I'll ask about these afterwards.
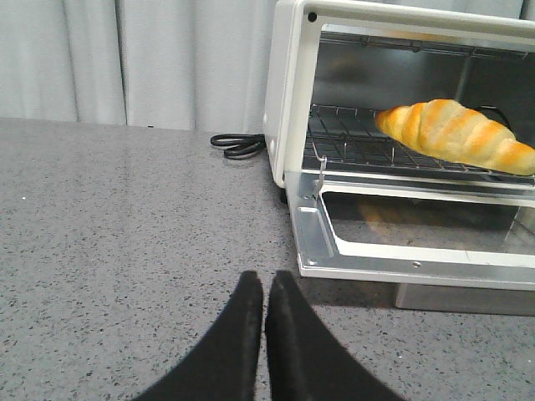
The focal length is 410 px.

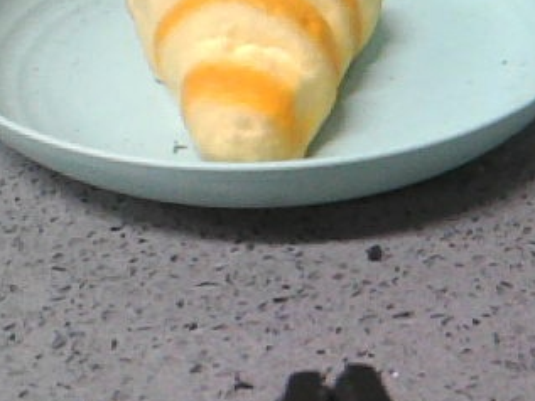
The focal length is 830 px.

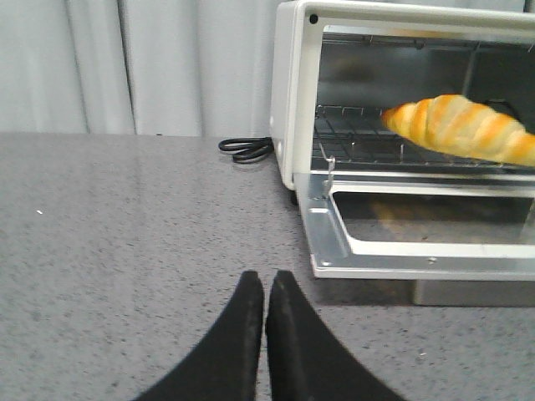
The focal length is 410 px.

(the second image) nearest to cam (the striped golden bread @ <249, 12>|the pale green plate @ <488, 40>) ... The striped golden bread
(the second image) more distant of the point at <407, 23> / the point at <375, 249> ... The point at <407, 23>
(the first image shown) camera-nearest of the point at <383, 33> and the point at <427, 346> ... The point at <427, 346>
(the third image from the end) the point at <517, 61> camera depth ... 46 centimetres
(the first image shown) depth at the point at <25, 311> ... 26 centimetres
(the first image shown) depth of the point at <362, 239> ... 38 centimetres
